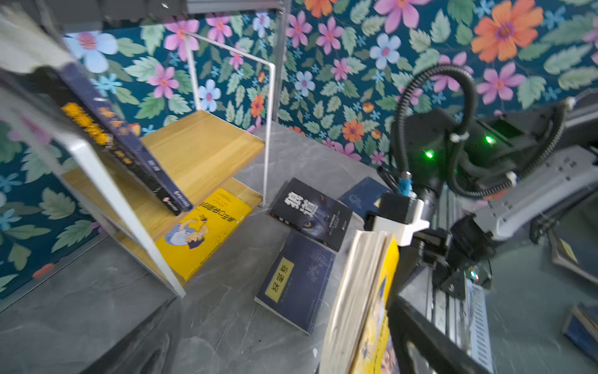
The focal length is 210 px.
If this photo were mirrored horizontally, which would appear on the right, the yellow book @ (x=196, y=237) or the navy book @ (x=293, y=287)? the yellow book
If the yellow book @ (x=196, y=237) were pushed straight away from the navy book @ (x=293, y=287), which way would it move from the camera's view, left or right? left
